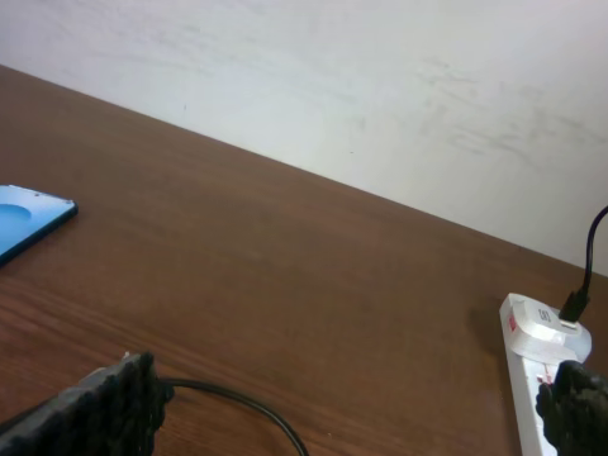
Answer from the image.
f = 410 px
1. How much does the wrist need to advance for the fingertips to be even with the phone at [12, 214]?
Approximately 249mm
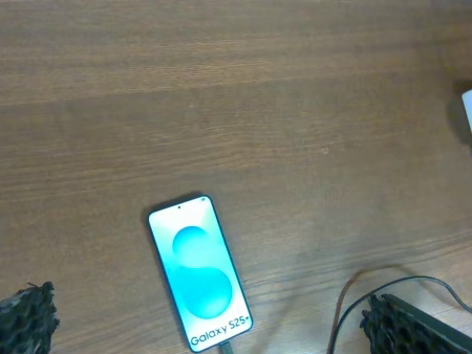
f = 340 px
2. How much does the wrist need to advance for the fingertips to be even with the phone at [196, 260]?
Approximately 229mm
